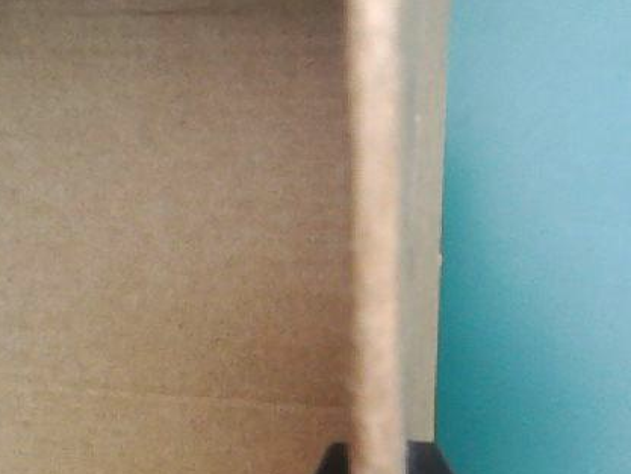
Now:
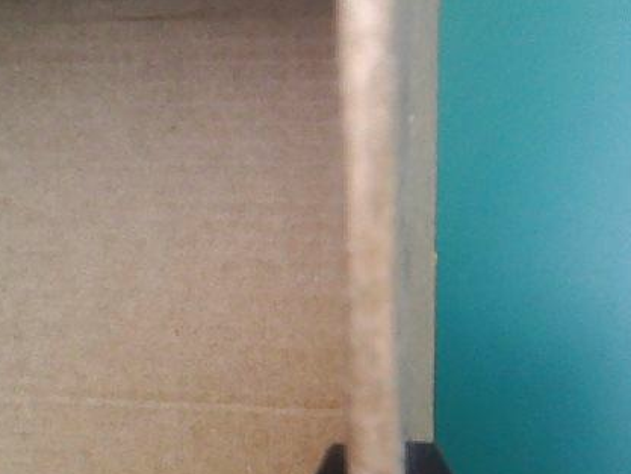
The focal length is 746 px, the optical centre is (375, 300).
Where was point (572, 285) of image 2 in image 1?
[495, 102]
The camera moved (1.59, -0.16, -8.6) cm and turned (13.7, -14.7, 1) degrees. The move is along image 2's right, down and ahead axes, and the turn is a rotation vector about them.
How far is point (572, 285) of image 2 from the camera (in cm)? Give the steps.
In image 1: (495, 102)
Lens distortion: small
Corrected for the turn = (495, 102) rotated by (-13.7, 14.7, -1) degrees = (695, 274)
Disparity in x = 695 − 572 = 123 px
Pixels from centre = 695 − 375 = 320 px
Depth = (focal length × move right − pixels from centre × move ahead) / disparity = (746 × 1.59 − 320 × (-8.6)) / 123 = (1186.14 − (-2752)) / 123 = 3938.14 / 123 = 32.0 cm
